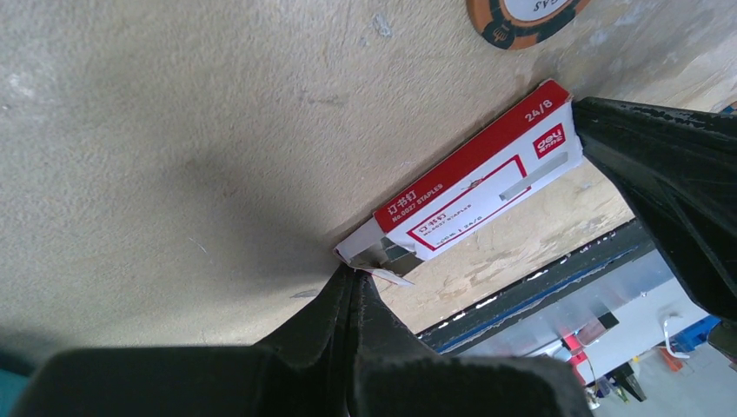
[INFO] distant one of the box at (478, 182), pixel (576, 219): pixel (576, 219)
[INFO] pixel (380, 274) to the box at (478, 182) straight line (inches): 2
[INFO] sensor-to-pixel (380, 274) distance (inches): 6
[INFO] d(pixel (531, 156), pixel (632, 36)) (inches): 2
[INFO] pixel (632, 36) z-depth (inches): 4
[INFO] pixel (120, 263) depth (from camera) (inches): 4
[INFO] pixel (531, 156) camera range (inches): 5
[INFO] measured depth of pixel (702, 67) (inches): 6
